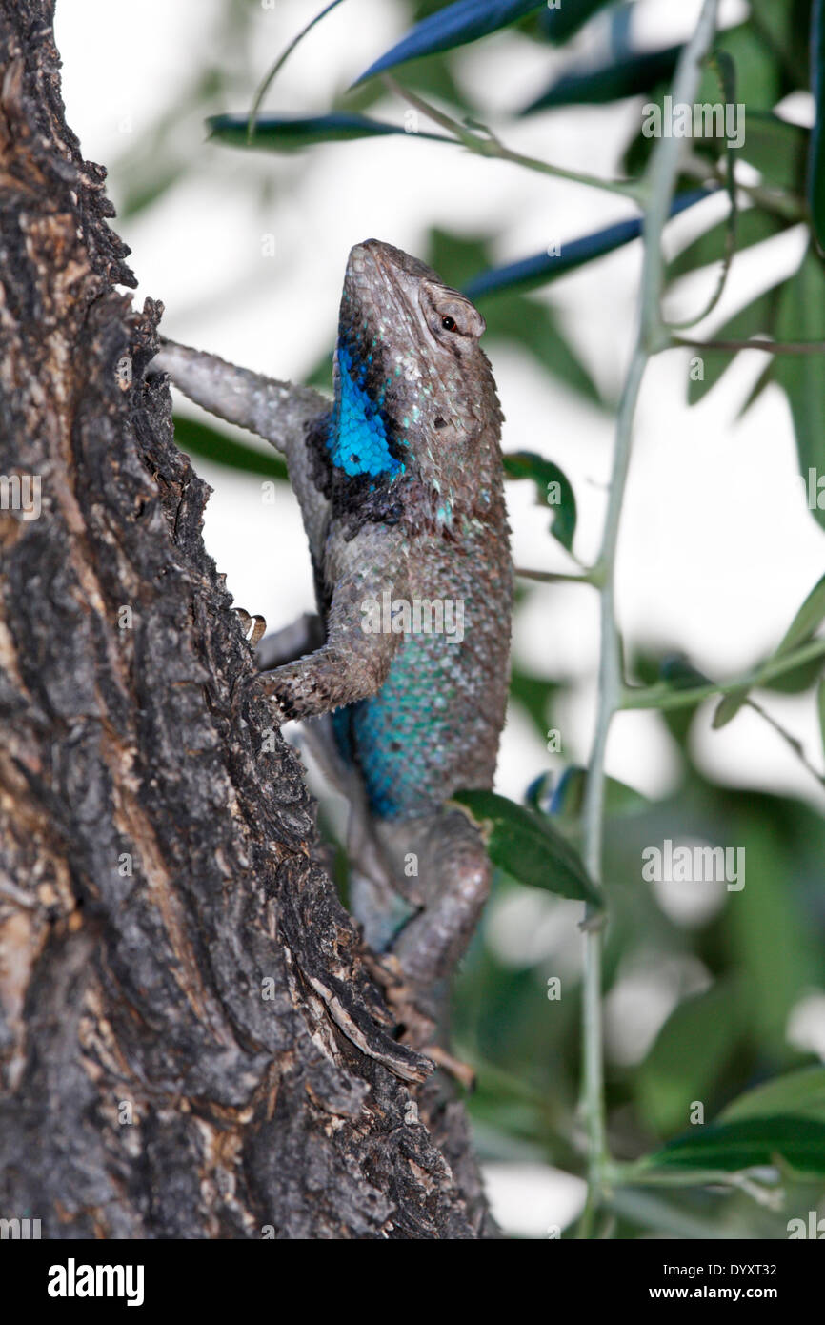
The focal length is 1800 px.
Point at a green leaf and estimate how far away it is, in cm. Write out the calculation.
Location: (570, 254)
Opposite edges: (469, 297), (710, 193)
Size in pixels = √((710 − 469)² + (297 − 193)²) = 262 px
True size ≈ 3.0 cm
Distance from the camera = focal length × true size / size in pixels = 1800 × 3.0 / 262 = 20.6 cm
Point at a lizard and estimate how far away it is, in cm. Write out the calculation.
Location: (391, 598)
Opposite edges: (371, 240), (424, 1049)
Size in pixels = √((424 − 371)² + (1049 − 240)²) = 811 px
True size ≈ 8.9 cm
Distance from the camera = focal length × true size / size in pixels = 1800 × 8.9 / 811 = 19.8 cm
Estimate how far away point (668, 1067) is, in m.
0.241
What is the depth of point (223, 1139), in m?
0.138
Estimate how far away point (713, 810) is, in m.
0.266
